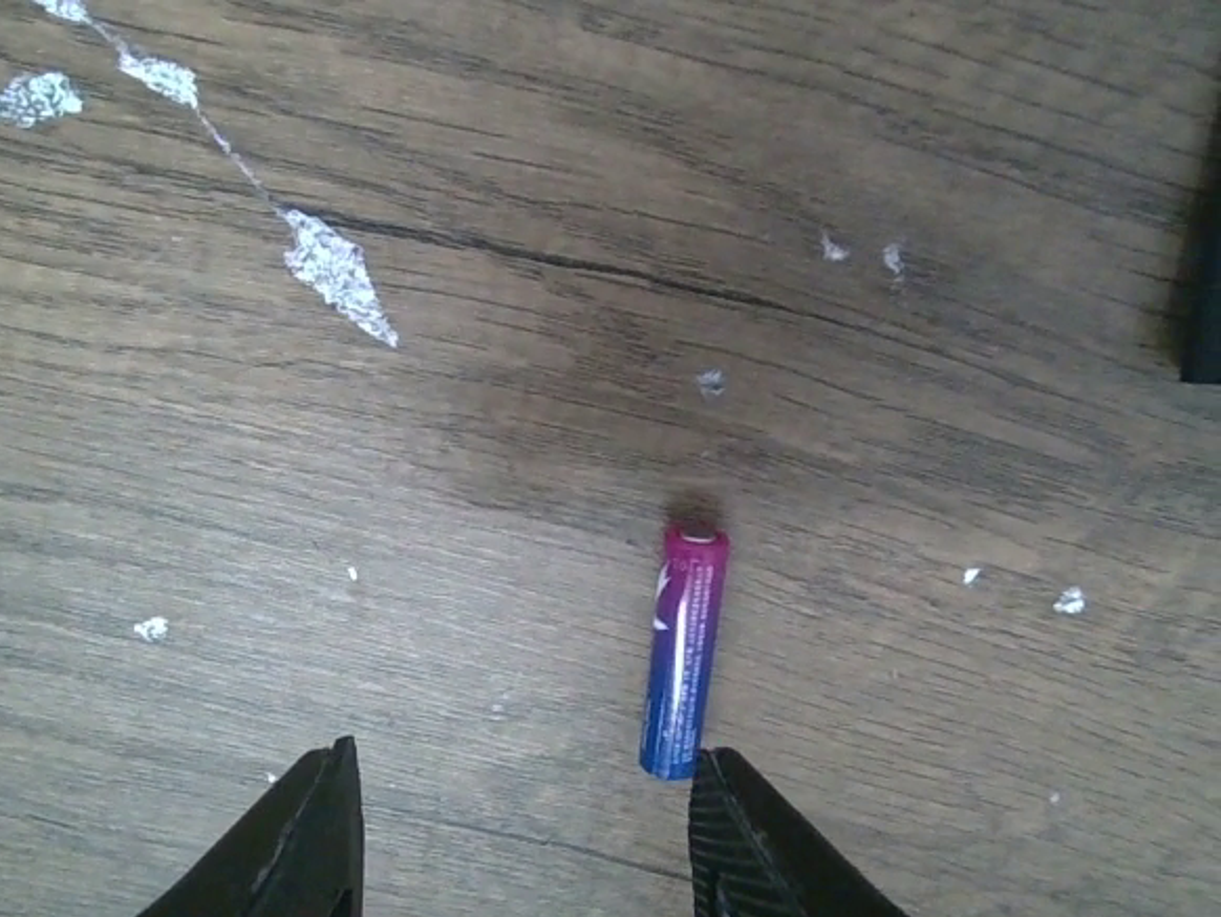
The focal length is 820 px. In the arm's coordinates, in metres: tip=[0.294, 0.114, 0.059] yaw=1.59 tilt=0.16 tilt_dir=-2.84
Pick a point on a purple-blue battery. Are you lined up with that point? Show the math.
Purple-blue battery: at (691, 576)
Spot straight below the gripper: (570, 630)
Offset right in the picture ≈ 0.018 m
Offset up in the picture ≈ 0.015 m
Picture right, in the arm's axes = (cos(yaw), sin(yaw)) = (cos(1.59), sin(1.59)) = (-0.019, 1.000)
Picture up, in the arm's axes = (-sin(yaw), cos(yaw)) = (-1.000, -0.019)
Move = offset right × picture right + offset up × picture up = 0.018 × (-0.019, 1.000) + 0.015 × (-1.000, -0.019) = (-0.015, 0.018) m
New position = tip + move = (0.294, 0.114) + (-0.015, 0.018) = (0.279, 0.132) m
Distance to move = √((-0.015)² + 0.018²) = 0.023 m
Lined up (within 0.02 m)? 0.023 ≥ 0.02, so no
